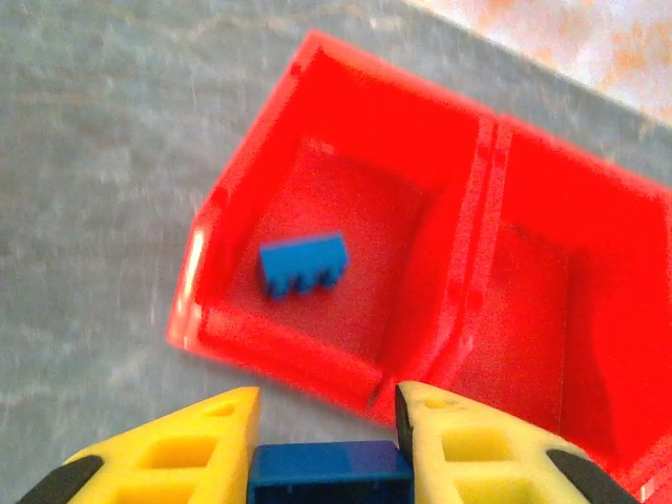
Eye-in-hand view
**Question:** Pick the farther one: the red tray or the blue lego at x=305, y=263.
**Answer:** The red tray

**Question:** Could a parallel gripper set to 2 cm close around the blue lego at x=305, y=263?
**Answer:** Nope

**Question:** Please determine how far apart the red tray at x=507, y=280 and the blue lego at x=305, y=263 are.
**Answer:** 15.2 cm

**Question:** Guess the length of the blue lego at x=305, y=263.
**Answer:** 4.8 cm

